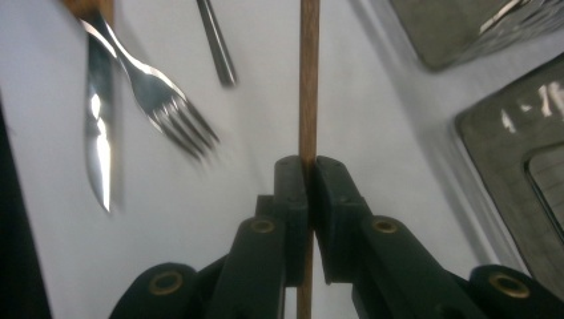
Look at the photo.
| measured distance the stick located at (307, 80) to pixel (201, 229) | 10.5 cm |
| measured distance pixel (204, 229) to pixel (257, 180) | 3.9 cm |
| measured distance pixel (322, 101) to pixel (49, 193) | 15.9 cm |
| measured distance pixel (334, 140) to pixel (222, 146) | 6.5 cm |
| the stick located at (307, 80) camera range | 8.4 cm |
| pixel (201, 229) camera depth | 15.4 cm |
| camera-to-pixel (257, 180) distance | 16.2 cm |
